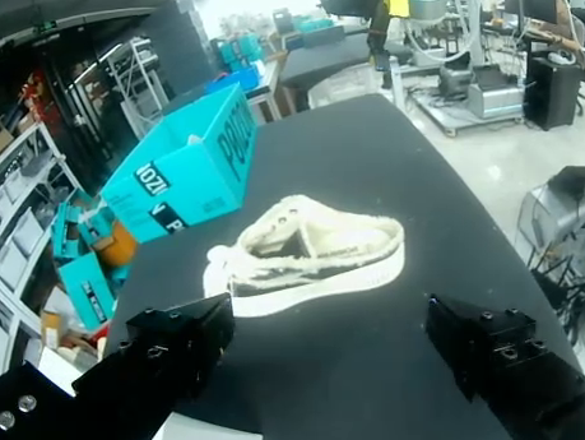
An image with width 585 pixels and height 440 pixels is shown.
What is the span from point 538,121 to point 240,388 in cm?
240.9

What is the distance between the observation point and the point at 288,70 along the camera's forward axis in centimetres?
135.8

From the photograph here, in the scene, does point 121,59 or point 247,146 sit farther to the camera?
point 121,59

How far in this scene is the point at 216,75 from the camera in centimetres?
159.6

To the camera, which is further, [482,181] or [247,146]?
[482,181]

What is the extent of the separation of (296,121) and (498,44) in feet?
14.349

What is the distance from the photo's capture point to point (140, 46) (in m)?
3.355

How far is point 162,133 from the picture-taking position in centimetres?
73.4

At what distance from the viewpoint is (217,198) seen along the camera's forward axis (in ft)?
1.610

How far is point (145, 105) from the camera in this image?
3.835 m

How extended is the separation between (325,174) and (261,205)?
5.25 inches

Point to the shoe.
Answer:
(314,253)

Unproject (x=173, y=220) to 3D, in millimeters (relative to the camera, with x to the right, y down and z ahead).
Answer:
(-245, 3, 519)

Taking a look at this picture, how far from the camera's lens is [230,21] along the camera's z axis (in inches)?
159.18

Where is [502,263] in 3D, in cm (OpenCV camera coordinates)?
(25.0, 5.8, 25.0)

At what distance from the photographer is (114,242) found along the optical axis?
1366 millimetres

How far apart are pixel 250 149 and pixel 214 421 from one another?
1.919 feet

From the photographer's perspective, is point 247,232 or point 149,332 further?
point 247,232
